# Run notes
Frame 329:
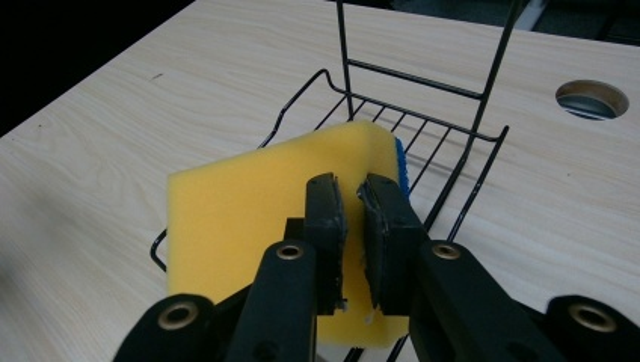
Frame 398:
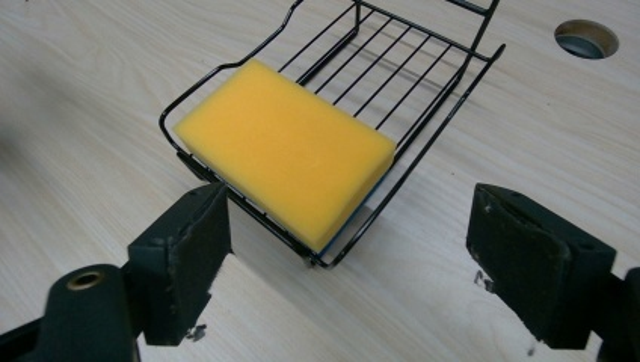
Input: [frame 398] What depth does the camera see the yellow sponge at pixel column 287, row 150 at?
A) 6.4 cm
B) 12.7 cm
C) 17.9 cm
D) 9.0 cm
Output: C) 17.9 cm
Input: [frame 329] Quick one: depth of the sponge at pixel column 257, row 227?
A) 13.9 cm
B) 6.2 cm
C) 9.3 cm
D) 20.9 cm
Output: A) 13.9 cm
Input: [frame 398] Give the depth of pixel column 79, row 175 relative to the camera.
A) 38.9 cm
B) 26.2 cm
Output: B) 26.2 cm
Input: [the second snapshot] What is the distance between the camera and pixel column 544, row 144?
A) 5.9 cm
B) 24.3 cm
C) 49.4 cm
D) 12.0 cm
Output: B) 24.3 cm
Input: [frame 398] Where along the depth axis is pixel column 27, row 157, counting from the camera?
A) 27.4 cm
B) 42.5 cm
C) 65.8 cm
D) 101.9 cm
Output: A) 27.4 cm
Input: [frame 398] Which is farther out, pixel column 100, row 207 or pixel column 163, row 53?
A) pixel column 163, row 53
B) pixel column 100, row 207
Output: A) pixel column 163, row 53
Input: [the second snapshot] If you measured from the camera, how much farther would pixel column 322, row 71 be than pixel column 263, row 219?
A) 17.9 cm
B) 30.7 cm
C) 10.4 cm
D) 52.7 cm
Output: C) 10.4 cm
